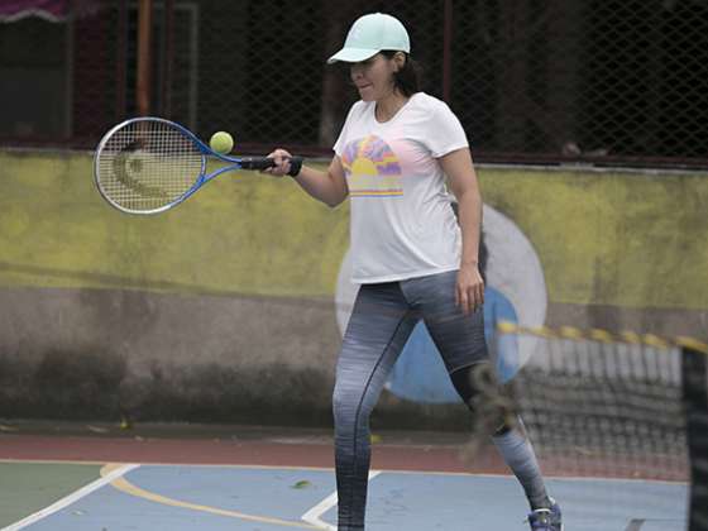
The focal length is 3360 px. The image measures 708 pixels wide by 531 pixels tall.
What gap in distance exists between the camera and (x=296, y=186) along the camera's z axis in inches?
757

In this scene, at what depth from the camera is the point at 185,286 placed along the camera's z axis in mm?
19371

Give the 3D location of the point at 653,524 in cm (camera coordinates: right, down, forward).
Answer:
(77, 67, 867)

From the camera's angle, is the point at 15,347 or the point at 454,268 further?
the point at 15,347

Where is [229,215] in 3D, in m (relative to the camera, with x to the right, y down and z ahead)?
(-0.72, -0.29, 19.32)

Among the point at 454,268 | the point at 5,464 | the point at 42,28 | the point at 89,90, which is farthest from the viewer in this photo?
the point at 42,28

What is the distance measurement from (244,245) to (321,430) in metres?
1.15

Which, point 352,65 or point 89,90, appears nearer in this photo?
point 352,65

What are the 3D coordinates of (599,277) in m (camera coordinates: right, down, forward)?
(1.39, 0.07, 19.00)

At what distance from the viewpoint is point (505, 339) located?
1837cm

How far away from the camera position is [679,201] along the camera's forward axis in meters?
18.9

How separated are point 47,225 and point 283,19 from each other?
5507 mm

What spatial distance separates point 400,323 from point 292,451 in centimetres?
598

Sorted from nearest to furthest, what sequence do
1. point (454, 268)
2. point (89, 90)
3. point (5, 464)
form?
point (454, 268), point (5, 464), point (89, 90)

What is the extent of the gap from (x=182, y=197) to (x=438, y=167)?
1.08 m

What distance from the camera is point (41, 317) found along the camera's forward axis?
19.5 metres

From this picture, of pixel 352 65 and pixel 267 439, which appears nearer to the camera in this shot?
pixel 352 65

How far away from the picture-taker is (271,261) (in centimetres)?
1932

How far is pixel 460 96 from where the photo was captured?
21541 mm

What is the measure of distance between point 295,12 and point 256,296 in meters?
4.10

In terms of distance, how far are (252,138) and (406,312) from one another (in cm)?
1083

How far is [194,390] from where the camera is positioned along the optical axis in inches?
765

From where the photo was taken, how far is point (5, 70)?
31459 mm
